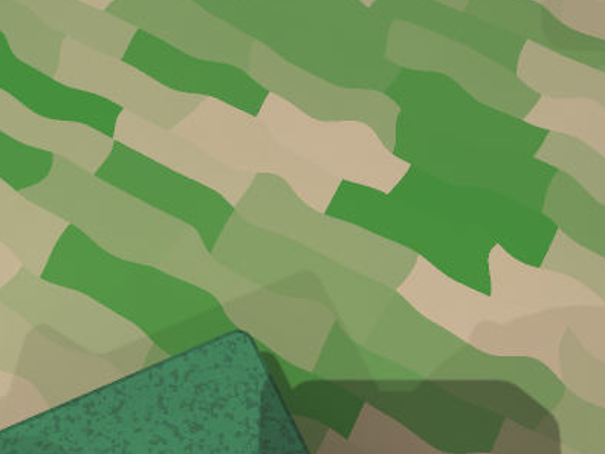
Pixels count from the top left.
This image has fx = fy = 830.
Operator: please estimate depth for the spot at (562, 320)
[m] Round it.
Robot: That's 0.22 m.
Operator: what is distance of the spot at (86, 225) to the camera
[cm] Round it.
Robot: Somewhere near 22 cm.
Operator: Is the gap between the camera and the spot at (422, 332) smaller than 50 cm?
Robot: Yes
